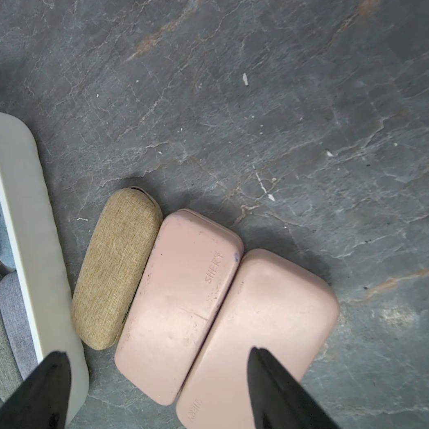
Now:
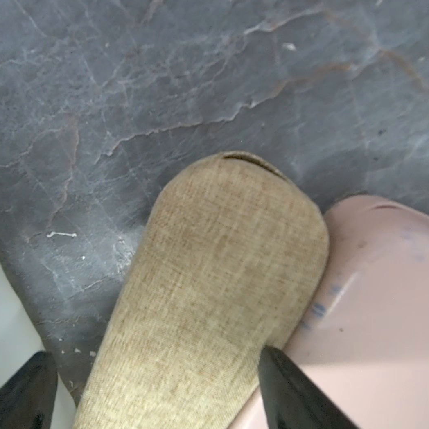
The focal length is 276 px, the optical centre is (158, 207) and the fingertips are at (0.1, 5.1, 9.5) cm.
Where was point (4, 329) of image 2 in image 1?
[51, 253]
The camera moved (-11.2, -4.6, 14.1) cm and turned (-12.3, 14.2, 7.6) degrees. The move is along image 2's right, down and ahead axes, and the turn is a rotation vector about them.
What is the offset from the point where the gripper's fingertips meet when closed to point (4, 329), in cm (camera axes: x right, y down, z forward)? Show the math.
In image 1: (51, 253)
Lens distortion: small
Without the rotation = (51, 253) rotated by (12.3, -14.2, -7.6) degrees = (-31, 216)
Parallax in y = 216 − 329 = -113 px
Pixels from centre = 216 − 207 = 9 px
Depth = (focal length × move down − pixels from centre × move ahead) / parallax = (276 × (-4.6) − 9 × 14.1) / (-113) = (-1269.6 − 126.9) / (-113) = -1396.5 / (-113) = 12.4 cm
Right of the camera ≈ -7.0 cm
Down from the camera ≈ 5.1 cm
Offset = (right, down, depth) − fingertips = (-7.0, 5.1, 12.4) − (0.1, 5.1, 9.5) = (-7.1, 0.0, 2.9) cm
Between the fingers? no
